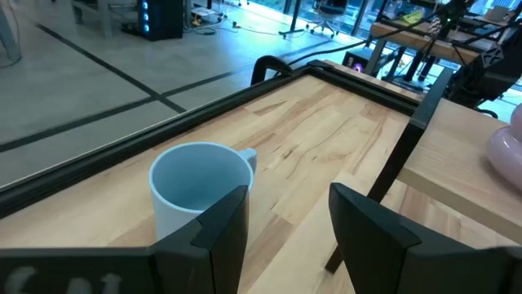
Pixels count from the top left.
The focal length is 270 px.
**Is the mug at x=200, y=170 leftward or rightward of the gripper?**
Left.

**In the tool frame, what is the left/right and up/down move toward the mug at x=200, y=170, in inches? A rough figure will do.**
Left: 3 inches, down: 2 inches.

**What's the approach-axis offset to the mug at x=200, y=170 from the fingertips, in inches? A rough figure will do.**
Around 6 inches.

